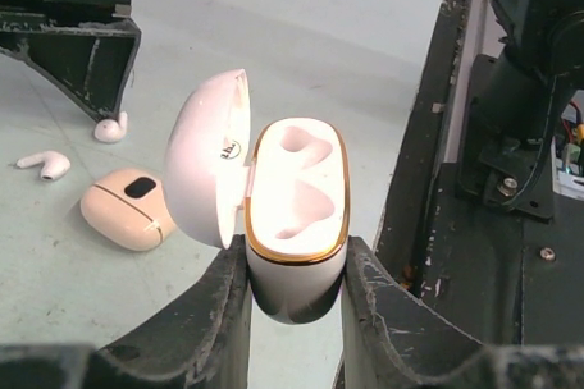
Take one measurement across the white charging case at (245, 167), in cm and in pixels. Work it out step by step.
Real size ≈ 4.8 cm
Opposite edges: (184, 106), (343, 263)
Size in pixels = √((343 − 184)² + (263 − 106)²) = 223 px
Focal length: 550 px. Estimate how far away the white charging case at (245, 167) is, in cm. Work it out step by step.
Depth = focal length × real size / size in pixels = 550 × 4.8 / 223 = 11.8 cm
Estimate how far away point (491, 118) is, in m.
0.424
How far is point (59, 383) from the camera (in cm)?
3.6
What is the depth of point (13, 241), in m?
0.297
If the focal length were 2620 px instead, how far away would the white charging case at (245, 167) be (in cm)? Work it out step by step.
Depth = focal length × real size / size in pixels = 2620 × 4.8 / 223 = 56.4 cm
